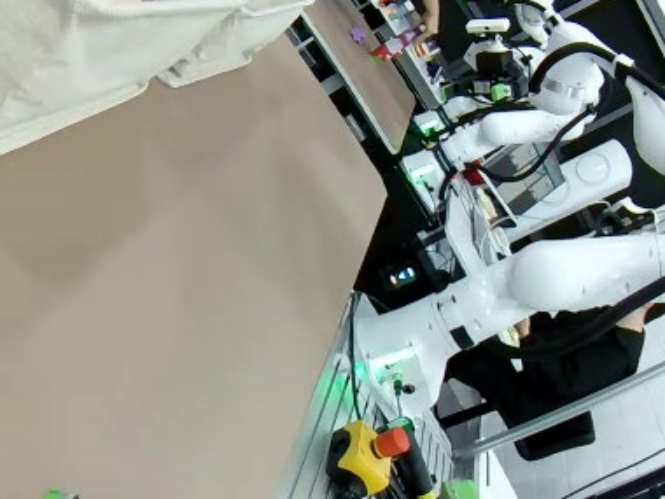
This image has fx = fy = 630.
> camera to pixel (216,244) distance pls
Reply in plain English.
Looking through the camera, pixel (216,244) is about 54.6 cm away.
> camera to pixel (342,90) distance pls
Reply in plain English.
Looking through the camera, pixel (342,90) is about 210.3 cm away.
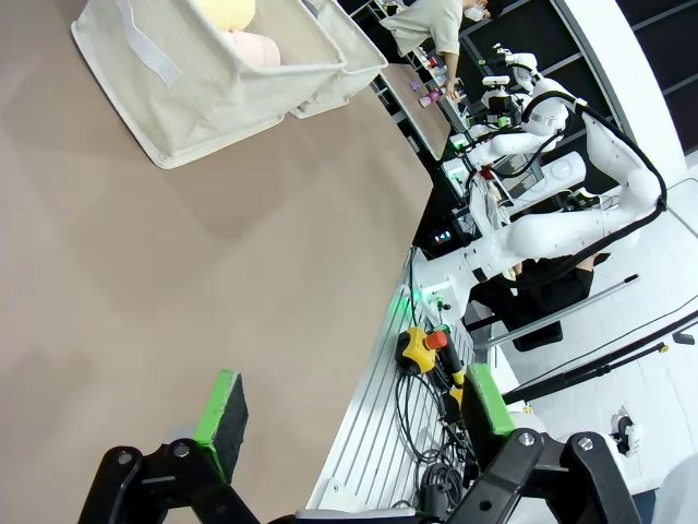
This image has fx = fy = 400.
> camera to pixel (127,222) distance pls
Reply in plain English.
Looking through the camera, pixel (127,222) is about 28.8 cm away.
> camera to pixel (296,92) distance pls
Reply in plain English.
Looking through the camera, pixel (296,92) is about 42.6 cm away.
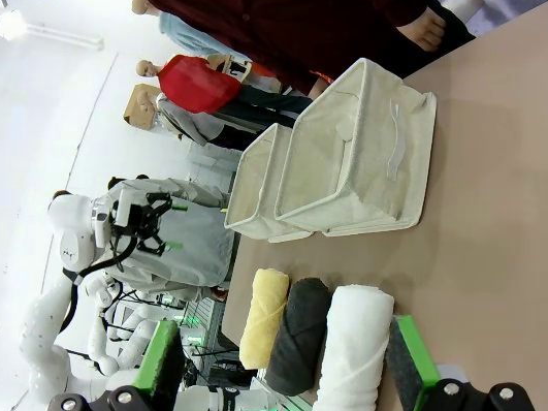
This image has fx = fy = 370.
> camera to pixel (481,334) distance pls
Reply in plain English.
Looking through the camera, pixel (481,334) is about 34.2 cm away.
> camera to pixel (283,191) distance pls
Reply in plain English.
Looking through the camera, pixel (283,191) is about 71.9 cm away.
